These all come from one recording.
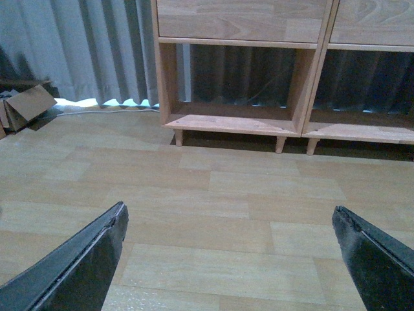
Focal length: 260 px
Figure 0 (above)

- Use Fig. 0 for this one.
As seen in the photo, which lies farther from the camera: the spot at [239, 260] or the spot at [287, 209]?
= spot at [287, 209]
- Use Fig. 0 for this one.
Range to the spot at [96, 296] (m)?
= 0.080
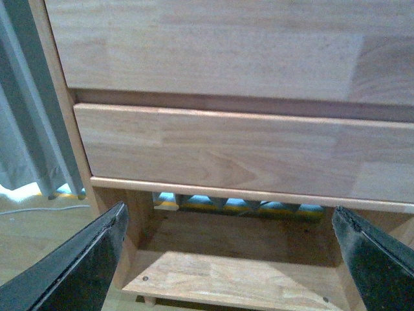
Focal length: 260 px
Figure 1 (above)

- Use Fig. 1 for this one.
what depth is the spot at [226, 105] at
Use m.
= 0.361
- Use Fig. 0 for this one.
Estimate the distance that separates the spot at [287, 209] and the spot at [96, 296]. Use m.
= 0.845
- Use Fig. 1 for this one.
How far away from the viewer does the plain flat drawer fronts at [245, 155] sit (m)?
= 0.397
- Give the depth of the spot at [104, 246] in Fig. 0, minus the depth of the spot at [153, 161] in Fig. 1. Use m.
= -0.341
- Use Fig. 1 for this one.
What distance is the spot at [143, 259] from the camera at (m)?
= 0.745
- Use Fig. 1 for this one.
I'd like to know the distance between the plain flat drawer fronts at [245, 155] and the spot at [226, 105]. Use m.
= 0.084
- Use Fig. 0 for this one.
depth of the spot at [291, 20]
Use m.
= 0.880
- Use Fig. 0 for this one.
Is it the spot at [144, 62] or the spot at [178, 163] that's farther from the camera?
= spot at [144, 62]
